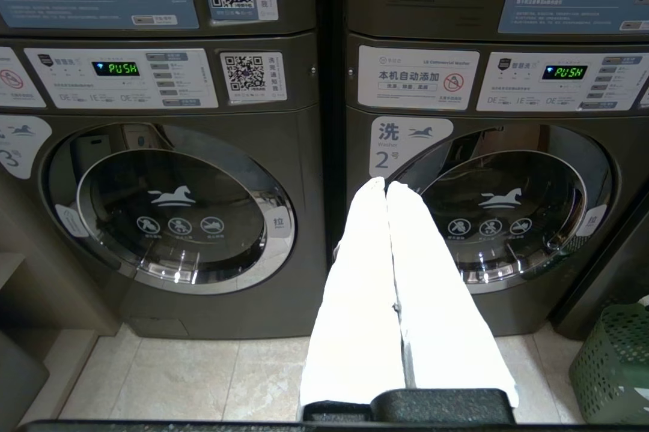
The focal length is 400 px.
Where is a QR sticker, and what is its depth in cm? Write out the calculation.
Location: (254, 71)
Opposite edges: (225, 77), (284, 76)
Size in pixels = sqrt((284 - 225)**2 + (77 - 76)**2) = 59 px
Actual size ~ 9.8 cm
Distance from the camera = focal length * actual size / size in pixels = 400 * 9.8 / 59 = 66.4 cm
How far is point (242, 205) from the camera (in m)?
0.90
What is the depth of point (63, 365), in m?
1.22
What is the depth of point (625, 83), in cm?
67.3
